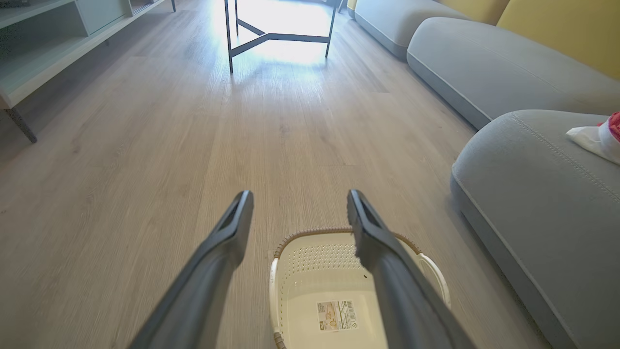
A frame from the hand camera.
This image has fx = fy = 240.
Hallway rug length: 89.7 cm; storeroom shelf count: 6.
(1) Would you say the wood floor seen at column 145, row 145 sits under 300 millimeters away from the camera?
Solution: no
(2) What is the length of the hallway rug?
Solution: 89.7 cm
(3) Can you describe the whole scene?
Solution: This looks like a living room with a light wood floor, seen from just behind two dark gripper fingers. A pale basket with a label inside sits on the floor in front, and a grey and yellow sofa runs along the right side with a red and white item on it. A light cabinet stands on the left, and a table with thin dark legs is further back in bright light.
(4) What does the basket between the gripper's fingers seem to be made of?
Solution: Cream-coloured plastic
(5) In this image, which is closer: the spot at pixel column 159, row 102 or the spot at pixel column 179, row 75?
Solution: the spot at pixel column 159, row 102
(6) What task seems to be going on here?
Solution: Possibly tidying up a living room
